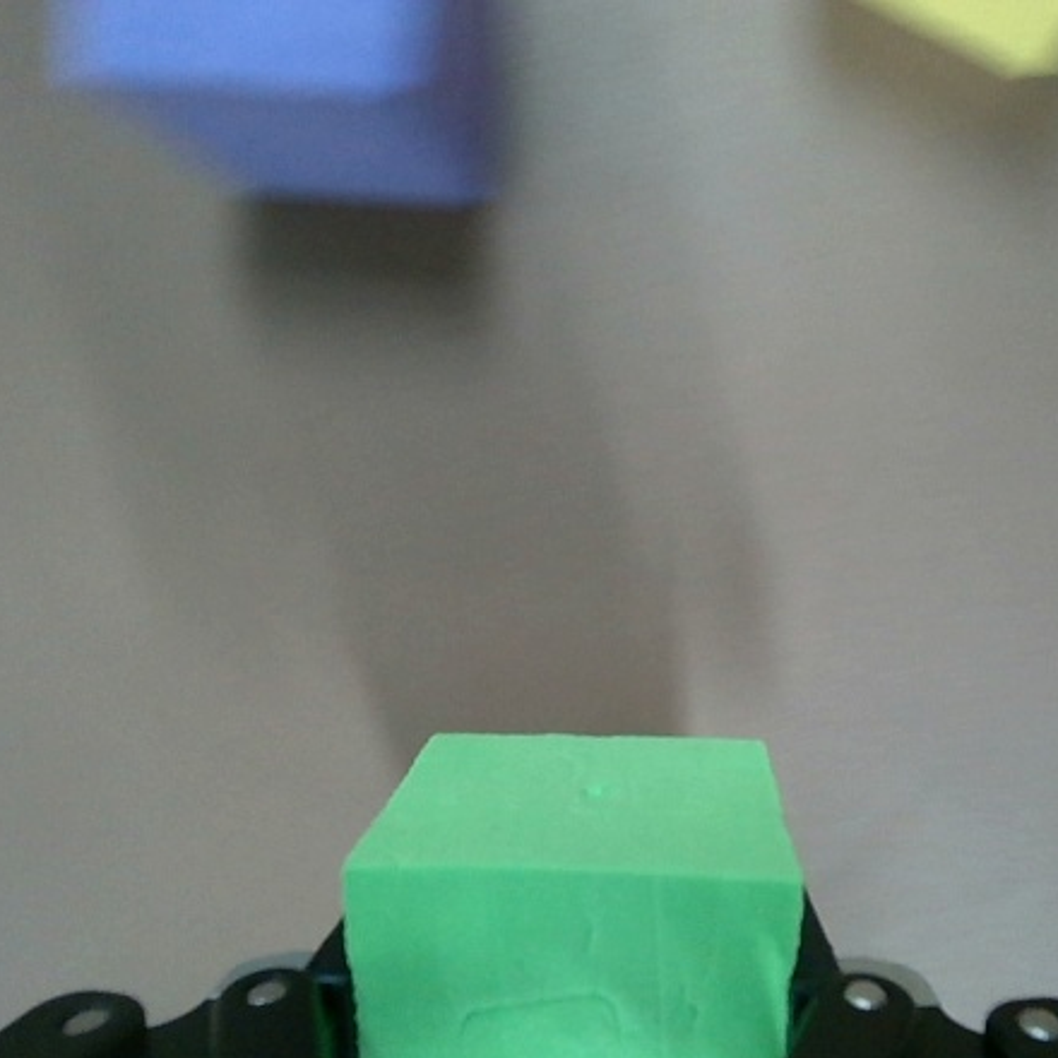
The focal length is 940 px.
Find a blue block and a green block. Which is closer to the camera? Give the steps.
Blue block: pixel (306, 97), depth ≈ 16.5 cm
Green block: pixel (573, 907), depth ≈ 11.8 cm
Compare the depths: 11.8 < 16.5
Closer: green block
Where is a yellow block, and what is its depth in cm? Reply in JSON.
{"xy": [1020, 37], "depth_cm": 20.3}
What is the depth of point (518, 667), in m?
0.22
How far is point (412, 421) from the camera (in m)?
0.22
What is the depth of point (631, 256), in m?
0.21
